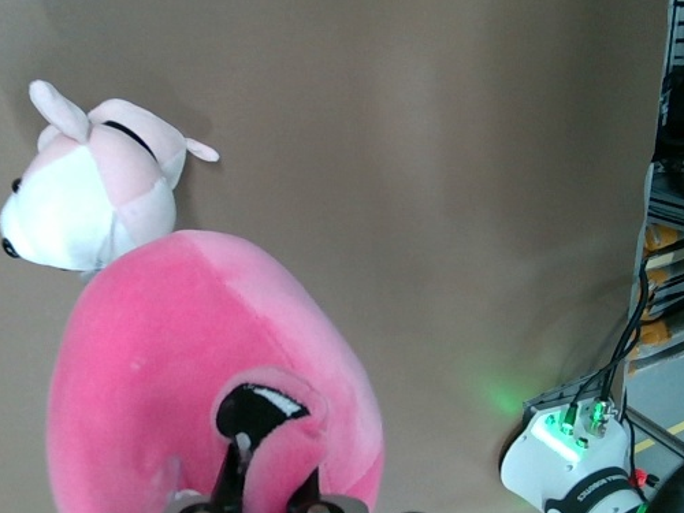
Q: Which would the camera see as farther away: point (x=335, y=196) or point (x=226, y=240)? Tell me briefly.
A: The farther one is point (x=335, y=196).
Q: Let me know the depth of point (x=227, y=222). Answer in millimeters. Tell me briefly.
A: About 531 mm from the camera.
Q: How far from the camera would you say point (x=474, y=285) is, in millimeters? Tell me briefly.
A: About 693 mm from the camera.
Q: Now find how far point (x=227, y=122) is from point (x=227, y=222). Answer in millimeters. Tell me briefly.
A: Close to 98 mm.
